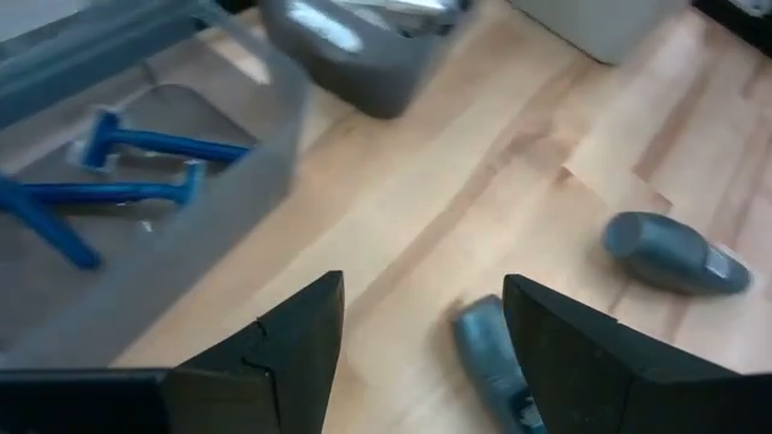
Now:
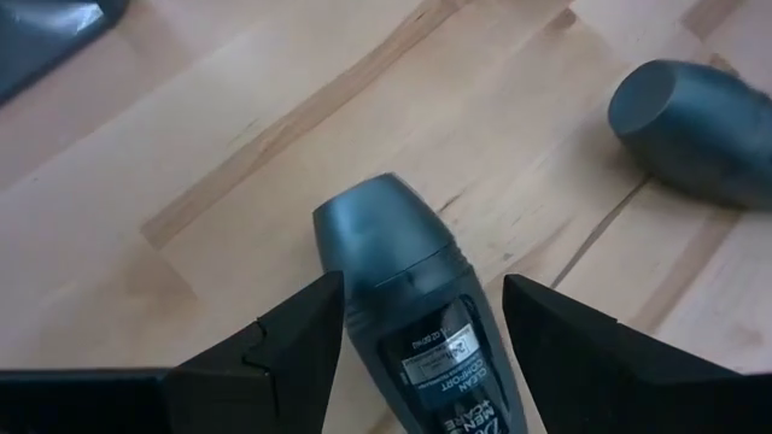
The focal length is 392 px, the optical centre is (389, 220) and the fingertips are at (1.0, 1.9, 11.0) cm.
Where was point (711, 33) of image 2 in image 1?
[651, 178]
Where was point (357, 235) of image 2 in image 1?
[483, 340]
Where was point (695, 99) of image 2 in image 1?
[655, 237]
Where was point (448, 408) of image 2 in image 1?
out of view
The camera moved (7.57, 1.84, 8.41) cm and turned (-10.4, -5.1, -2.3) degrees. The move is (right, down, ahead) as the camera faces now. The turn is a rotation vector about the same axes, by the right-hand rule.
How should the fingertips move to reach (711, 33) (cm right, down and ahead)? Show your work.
Same point in image 1: (651, 178)
Lens distortion: small
Corrected for the turn = (651, 178) rotated by (10.4, 5.1, 2.3) degrees = (719, 111)
Shift in y = 111 - 33 = 78 px
Pixels from centre = 111 - 220 = -109 px
Depth = (focal length * move down - pixels from centre * move ahead) / shift = (392 * 1.84 - (-109) * 8.41) / 78 = (721.28 - (-916.69)) / 78 = 1637.97 / 78 = 21.0 cm
Right of the camera: about 17.5 cm
Down from the camera: about -10.2 cm
From the fingertips = (right, down, depth) - fingertips = (17.5, -10.2, 21.0) - (1.0, 1.9, 11.0) = (16.5, -12.1, 10.0) cm
Would the fingertips close on that exact spot? no
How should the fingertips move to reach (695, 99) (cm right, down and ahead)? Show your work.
Same point in image 1: (655, 237)
Lens distortion: small
Corrected for the turn = (655, 237) rotated by (10.4, 5.1, 2.3) degrees = (712, 176)
Shift in y = 176 - 99 = 77 px
Pixels from centre = 176 - 220 = -44 px
Depth = (focal length * move down - pixels from centre * move ahead) / shift = (392 * 1.84 - (-44) * 8.41) / 77 = (721.28 - (-370.04)) / 77 = 1091.32 / 77 = 14.2 cm
Right of the camera: about 11.2 cm
Down from the camera: about -4.5 cm
From the fingertips = (right, down, depth) - fingertips = (11.2, -4.5, 14.2) - (1.0, 1.9, 11.0) = (10.2, -6.4, 3.2) cm
Would the fingertips close on that exact spot? no
